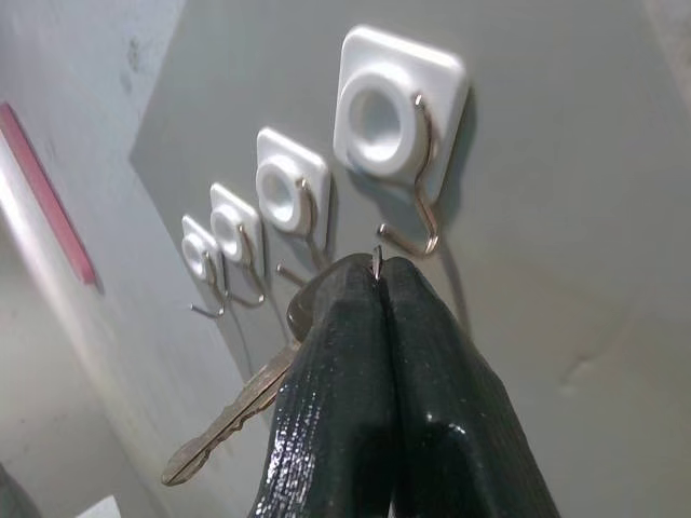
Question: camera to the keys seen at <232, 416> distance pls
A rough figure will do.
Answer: Roughly 10cm from the viewpoint.

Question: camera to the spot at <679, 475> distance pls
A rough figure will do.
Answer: Roughly 11cm from the viewpoint.

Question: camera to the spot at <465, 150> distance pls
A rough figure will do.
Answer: Roughly 12cm from the viewpoint.

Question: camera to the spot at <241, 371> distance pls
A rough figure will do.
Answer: Roughly 34cm from the viewpoint.

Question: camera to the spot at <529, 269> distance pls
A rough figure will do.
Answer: Roughly 12cm from the viewpoint.

